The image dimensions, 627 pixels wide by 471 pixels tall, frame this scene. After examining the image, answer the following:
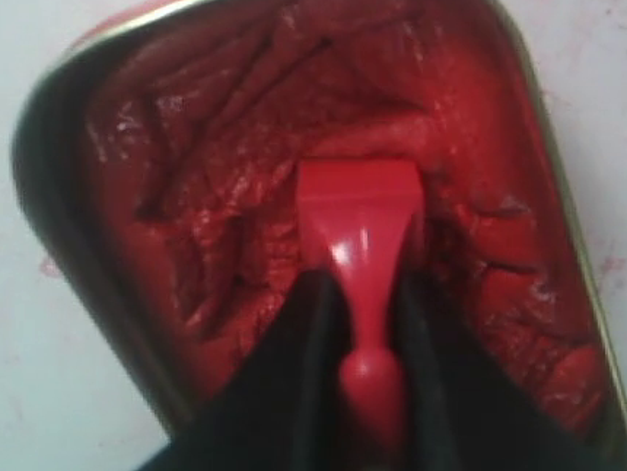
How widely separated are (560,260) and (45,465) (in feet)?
0.387

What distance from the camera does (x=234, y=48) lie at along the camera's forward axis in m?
0.120

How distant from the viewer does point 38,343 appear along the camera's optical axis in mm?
153

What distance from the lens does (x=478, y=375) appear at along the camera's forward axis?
0.087 meters

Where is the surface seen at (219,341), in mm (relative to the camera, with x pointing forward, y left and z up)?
(138, 17, -20)

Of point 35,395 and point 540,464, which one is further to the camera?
point 35,395

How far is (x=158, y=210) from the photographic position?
0.425 ft

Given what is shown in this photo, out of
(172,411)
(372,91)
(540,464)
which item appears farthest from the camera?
(172,411)

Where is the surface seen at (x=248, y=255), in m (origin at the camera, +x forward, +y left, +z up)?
(0.133, 0.012, -0.004)

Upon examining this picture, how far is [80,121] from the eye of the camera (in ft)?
0.414

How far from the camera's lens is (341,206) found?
108mm

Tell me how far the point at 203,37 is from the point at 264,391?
0.063 m

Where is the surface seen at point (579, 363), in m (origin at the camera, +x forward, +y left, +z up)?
(0.140, -0.052, -0.025)

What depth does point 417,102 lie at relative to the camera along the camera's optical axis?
12.1cm

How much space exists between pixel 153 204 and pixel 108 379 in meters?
0.047

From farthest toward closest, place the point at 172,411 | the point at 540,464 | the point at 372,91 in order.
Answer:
the point at 172,411 → the point at 372,91 → the point at 540,464

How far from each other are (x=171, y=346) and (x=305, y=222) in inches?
1.78

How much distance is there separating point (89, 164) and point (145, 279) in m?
0.023

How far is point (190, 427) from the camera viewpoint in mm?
80

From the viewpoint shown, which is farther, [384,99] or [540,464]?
[384,99]

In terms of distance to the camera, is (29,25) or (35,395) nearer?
(29,25)

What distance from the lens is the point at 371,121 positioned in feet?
0.403

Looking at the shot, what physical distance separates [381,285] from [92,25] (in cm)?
6.9
